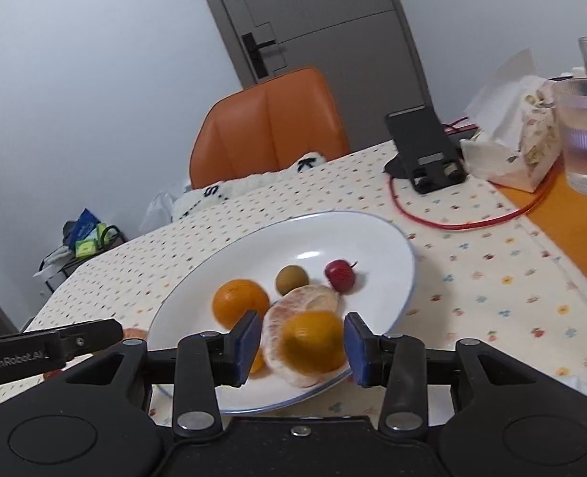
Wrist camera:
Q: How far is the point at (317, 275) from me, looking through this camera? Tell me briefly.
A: Around 0.294 meters.
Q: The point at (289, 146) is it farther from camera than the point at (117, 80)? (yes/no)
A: No.
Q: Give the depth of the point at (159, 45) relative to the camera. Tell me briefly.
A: Approximately 1.499 meters.
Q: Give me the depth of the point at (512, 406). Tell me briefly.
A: Depth: 0.054 meters.
